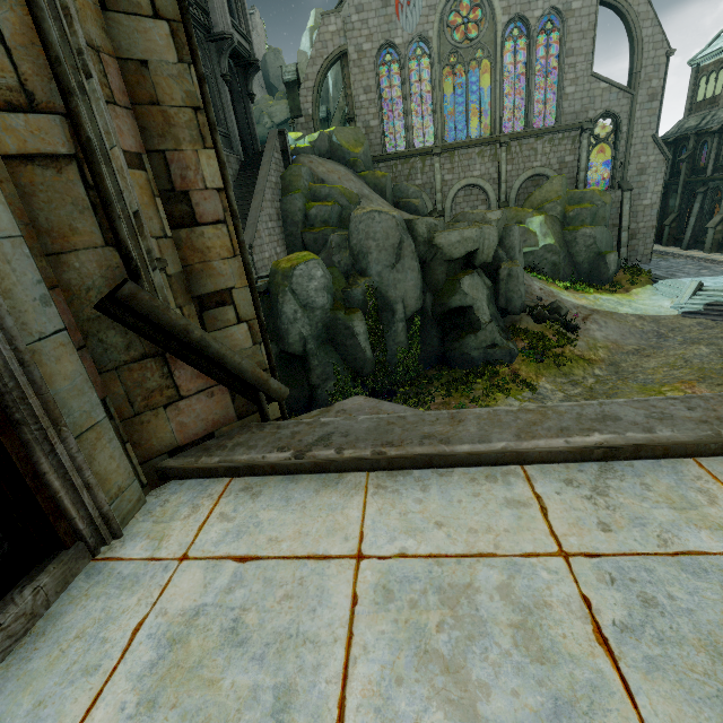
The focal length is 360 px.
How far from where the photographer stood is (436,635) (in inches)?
76.4

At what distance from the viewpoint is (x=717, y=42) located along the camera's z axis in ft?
94.8

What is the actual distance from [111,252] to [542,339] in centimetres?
1969

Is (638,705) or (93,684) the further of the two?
(93,684)

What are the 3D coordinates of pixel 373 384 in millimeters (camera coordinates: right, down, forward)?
(563, 1099, 17156)

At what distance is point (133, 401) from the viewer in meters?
3.14

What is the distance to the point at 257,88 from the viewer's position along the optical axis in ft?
172

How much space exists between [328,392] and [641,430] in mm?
13785

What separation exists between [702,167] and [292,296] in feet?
119

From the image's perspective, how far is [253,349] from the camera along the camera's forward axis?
576 centimetres

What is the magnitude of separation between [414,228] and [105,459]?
16284 millimetres

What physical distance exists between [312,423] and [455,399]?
13.4 meters

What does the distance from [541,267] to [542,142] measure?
385 inches

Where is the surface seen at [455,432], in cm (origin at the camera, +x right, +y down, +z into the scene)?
(84, 63, 321)

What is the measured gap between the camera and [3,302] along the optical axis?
2.18 m

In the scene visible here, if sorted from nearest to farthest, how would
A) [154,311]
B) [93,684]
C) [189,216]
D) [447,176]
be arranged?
[93,684]
[154,311]
[189,216]
[447,176]

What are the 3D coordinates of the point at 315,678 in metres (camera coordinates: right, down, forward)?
(-0.23, 1.61, 1.83)

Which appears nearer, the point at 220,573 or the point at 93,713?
the point at 93,713

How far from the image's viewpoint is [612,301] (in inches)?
921

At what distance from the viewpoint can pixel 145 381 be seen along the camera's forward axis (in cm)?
316

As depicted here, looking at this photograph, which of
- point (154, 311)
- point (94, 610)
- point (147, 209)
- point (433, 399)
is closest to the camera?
point (94, 610)

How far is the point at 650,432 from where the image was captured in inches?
113
